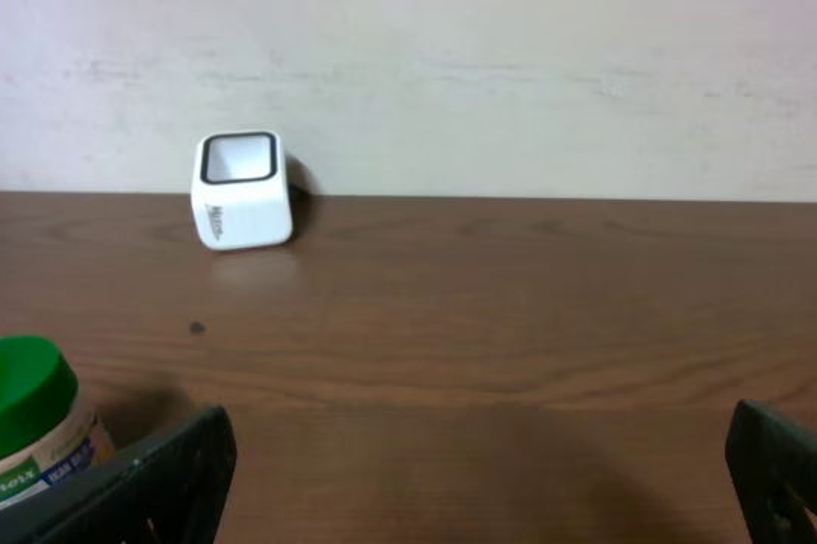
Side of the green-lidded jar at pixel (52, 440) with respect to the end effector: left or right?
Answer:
The answer is left.
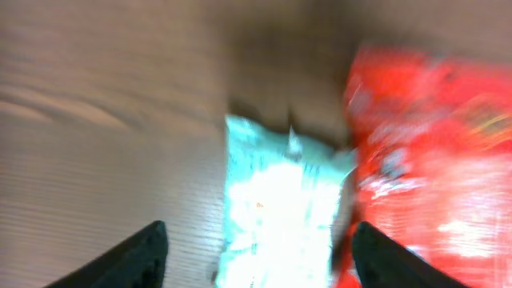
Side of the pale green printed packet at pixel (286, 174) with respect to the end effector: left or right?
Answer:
The answer is right.
